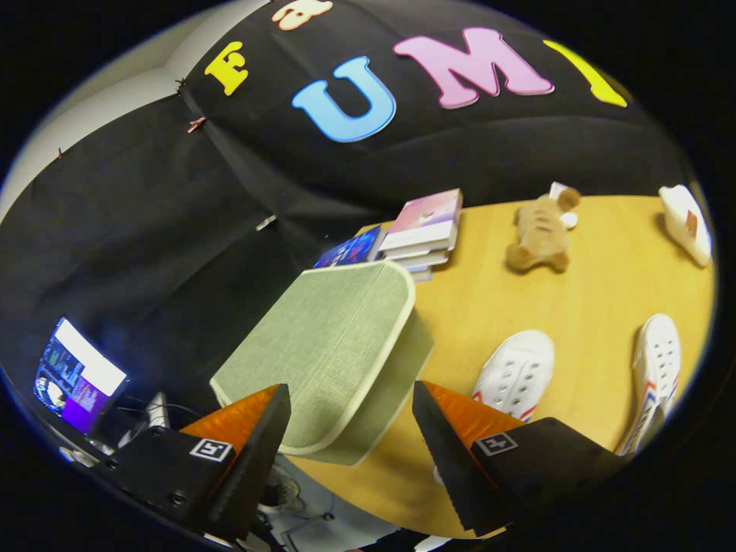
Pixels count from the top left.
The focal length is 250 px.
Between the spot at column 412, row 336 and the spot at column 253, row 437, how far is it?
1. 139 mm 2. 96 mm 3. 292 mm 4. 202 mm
3.

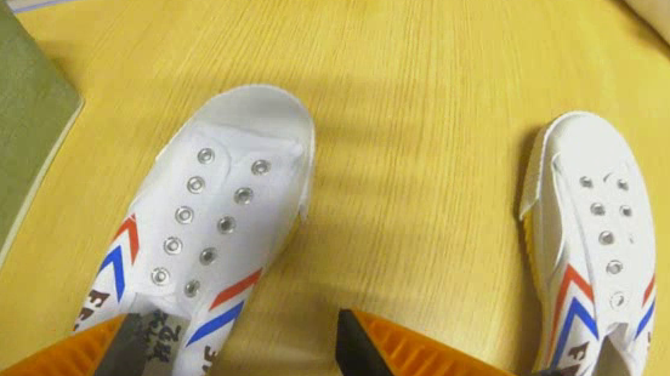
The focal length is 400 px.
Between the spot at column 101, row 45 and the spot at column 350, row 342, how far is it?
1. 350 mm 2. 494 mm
1.

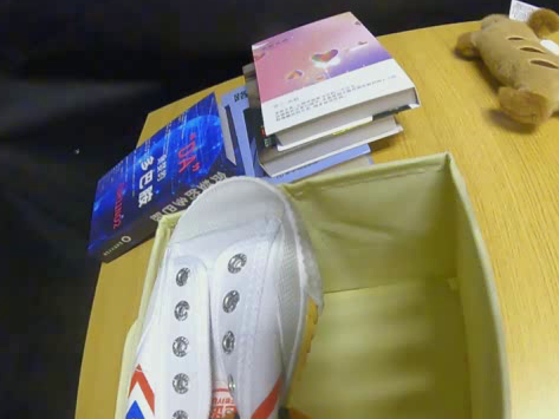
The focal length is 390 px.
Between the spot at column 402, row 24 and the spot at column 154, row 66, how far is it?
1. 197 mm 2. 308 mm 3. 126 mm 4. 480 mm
4.

